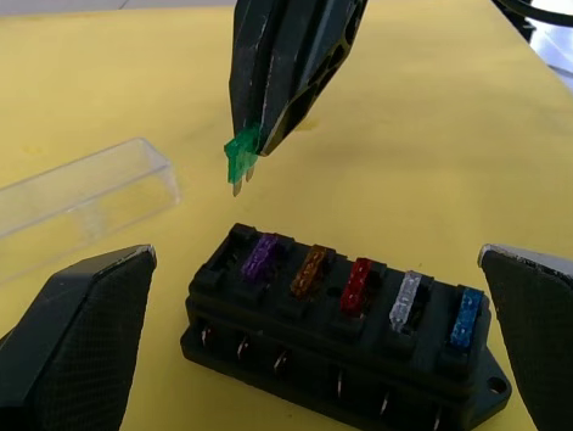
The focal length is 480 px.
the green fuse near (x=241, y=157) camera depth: 142 mm
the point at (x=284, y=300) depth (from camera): 153 mm
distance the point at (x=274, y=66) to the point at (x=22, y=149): 209 mm
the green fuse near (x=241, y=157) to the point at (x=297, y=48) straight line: 34 mm
